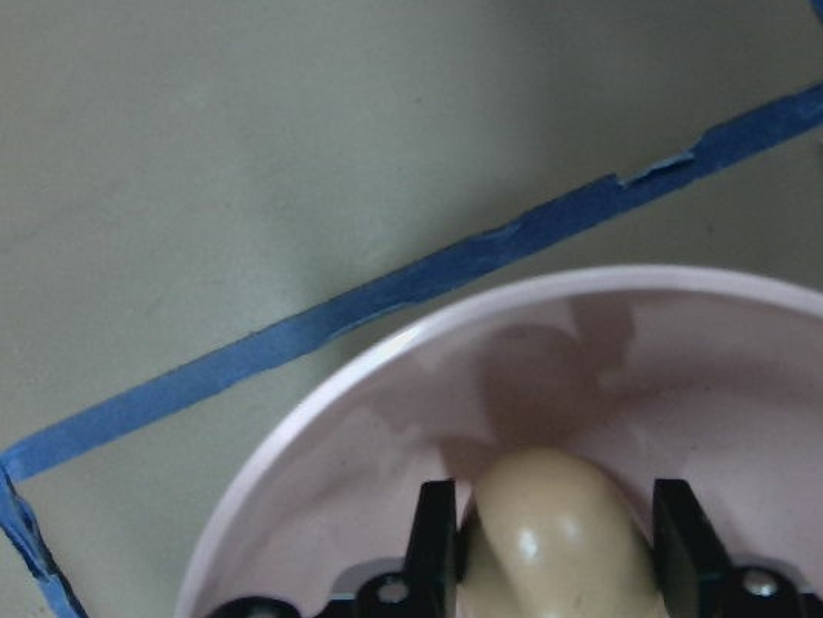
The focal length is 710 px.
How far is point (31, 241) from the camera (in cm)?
17.1
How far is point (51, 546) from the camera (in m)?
0.18
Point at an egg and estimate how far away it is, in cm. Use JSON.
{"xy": [552, 540], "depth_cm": 14.3}
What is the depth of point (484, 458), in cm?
17.5
